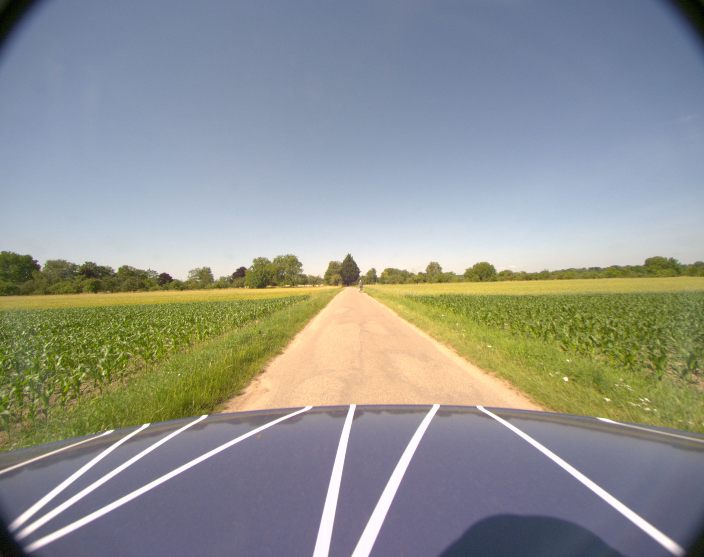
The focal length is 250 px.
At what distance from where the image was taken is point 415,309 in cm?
1231

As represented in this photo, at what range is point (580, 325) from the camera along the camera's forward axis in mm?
8187

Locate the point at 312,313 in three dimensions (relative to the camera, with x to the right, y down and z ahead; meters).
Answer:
(-1.96, 1.57, 11.91)

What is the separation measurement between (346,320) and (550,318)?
334 inches

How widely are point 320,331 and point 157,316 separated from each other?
38.2 feet

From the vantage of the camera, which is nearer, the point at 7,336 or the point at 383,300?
the point at 7,336

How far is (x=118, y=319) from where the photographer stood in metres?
14.5

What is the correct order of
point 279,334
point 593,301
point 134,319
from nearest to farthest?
1. point 279,334
2. point 134,319
3. point 593,301

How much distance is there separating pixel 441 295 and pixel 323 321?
60.4 feet

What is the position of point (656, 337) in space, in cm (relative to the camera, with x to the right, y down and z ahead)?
(819, 151, 667)

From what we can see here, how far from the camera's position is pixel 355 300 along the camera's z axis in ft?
69.1

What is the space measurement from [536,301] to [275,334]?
66.5 ft

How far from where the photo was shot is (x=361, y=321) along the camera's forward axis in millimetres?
9863

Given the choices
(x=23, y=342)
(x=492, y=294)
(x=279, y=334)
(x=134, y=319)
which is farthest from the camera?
(x=492, y=294)

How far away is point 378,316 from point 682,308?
17414 millimetres

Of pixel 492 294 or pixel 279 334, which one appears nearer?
pixel 279 334

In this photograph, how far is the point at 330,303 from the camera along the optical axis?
18720 millimetres

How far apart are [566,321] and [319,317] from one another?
10.0 metres

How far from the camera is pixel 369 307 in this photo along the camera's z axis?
611 inches

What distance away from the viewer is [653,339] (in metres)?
6.79

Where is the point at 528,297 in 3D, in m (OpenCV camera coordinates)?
(15.69, 1.48, 22.22)

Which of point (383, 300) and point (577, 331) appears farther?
point (383, 300)

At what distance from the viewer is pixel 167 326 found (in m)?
9.64
